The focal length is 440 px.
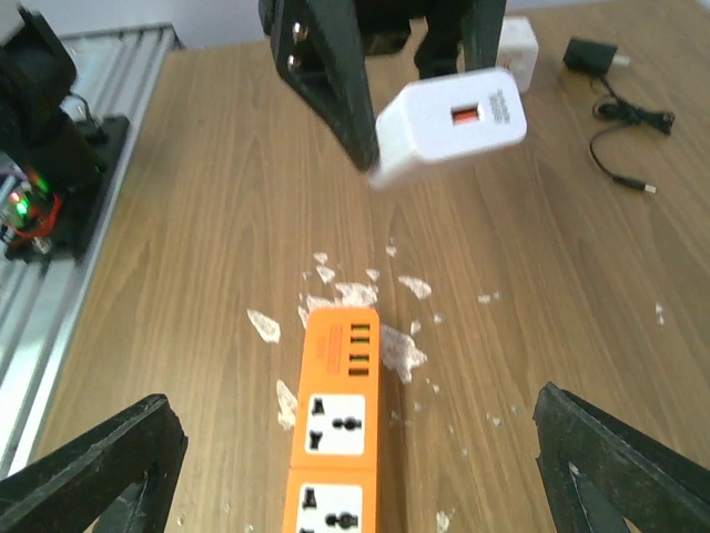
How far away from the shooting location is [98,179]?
0.426 metres

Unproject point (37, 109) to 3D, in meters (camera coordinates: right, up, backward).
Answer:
(-0.250, 0.124, -0.335)

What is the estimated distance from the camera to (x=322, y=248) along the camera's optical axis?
36.8cm

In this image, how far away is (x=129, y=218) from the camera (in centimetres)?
40.7

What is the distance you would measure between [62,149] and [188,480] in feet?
1.013

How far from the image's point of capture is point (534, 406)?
0.279 meters

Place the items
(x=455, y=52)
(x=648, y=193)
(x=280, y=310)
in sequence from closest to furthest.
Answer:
(x=455, y=52) < (x=280, y=310) < (x=648, y=193)

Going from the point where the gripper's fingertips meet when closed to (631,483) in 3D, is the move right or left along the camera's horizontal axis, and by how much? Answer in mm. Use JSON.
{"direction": "right", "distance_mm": 40}

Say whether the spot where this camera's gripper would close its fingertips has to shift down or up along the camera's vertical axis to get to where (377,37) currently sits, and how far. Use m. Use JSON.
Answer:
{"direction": "up", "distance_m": 0.148}

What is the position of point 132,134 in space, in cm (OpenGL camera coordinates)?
(-25.1, 14.9, -48.3)

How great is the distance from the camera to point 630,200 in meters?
0.373

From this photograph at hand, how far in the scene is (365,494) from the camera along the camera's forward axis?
9.03 inches

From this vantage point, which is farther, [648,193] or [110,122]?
[110,122]

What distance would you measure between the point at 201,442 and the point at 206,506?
0.128 ft

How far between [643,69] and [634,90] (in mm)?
45

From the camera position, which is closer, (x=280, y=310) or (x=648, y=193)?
(x=280, y=310)

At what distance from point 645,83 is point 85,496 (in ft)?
1.908

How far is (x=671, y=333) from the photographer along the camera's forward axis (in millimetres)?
300

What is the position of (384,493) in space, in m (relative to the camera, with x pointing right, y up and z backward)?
(0.016, -0.134, -0.256)

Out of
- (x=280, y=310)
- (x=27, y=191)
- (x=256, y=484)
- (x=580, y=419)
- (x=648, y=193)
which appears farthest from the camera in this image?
(x=27, y=191)

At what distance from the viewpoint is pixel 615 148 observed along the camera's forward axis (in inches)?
16.20

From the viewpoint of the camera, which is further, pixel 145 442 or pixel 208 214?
pixel 208 214

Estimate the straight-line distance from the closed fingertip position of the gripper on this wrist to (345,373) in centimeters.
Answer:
17.7

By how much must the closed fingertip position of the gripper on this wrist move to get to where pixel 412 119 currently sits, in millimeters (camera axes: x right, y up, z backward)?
(19, 85, -57)

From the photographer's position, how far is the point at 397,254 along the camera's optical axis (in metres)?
0.358

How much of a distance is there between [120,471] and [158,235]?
0.354 meters

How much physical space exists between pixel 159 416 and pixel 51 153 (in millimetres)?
397
